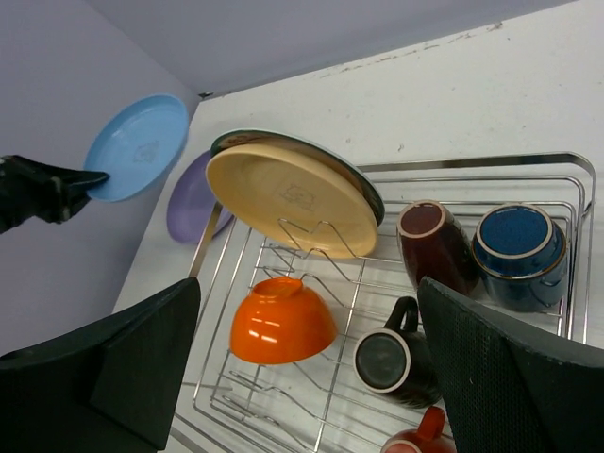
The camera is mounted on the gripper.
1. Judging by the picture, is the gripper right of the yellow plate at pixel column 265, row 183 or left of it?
right
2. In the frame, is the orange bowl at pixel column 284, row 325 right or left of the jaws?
left
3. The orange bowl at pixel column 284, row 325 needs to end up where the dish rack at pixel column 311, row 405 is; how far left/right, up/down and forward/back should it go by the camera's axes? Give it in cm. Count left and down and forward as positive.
(-2.6, +10.6, +6.2)
